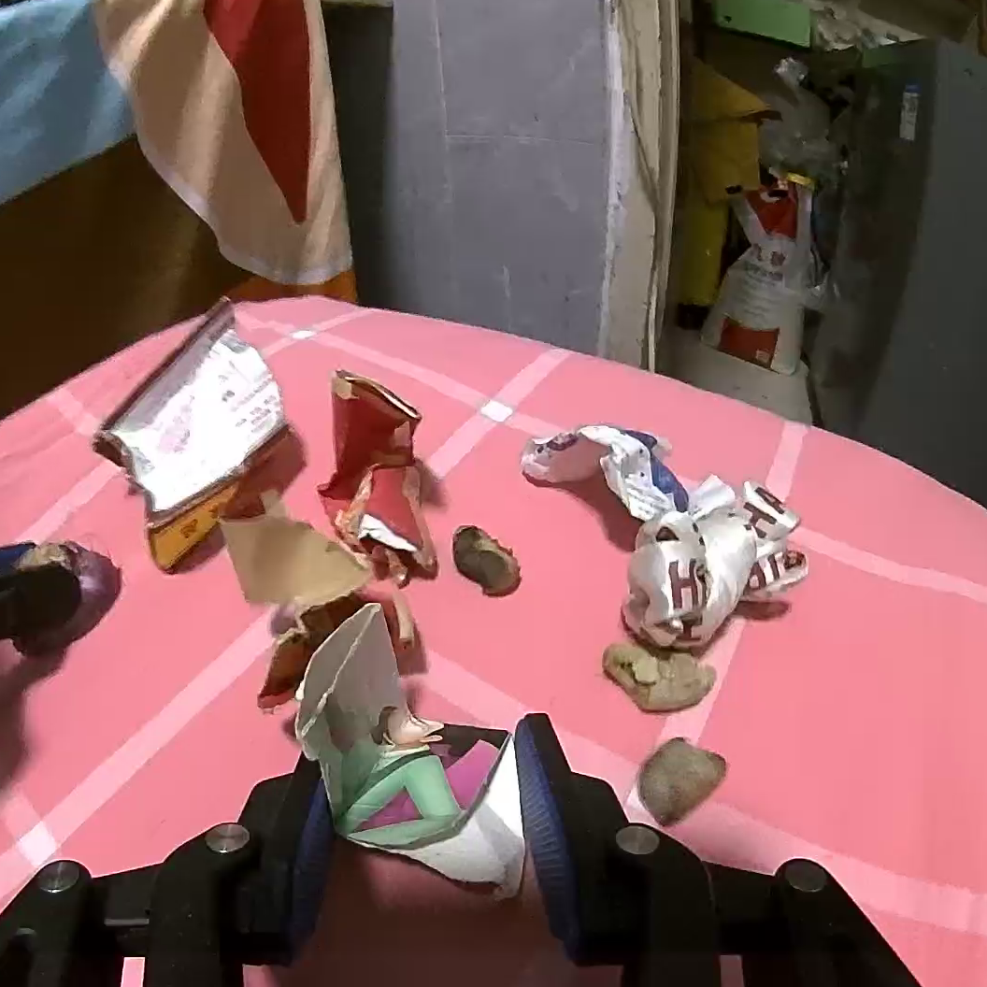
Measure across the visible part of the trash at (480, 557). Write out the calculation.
True span ≈ 2.3 cm
Endpoints: (453, 535), (516, 587)
Apparent span = √((516 - 453)² + (587 - 535)²) = 82 px
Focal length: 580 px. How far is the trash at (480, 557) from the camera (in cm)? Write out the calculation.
Depth = focal length × true span / apparent span = 580 × 2.3 / 82 = 16.3 cm
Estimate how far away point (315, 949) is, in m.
0.096
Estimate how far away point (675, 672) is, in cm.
12.6
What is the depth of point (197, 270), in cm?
33.0
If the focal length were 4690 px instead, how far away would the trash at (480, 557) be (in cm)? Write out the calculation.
Depth = focal length × true span / apparent span = 4690 × 2.3 / 82 = 131.5 cm
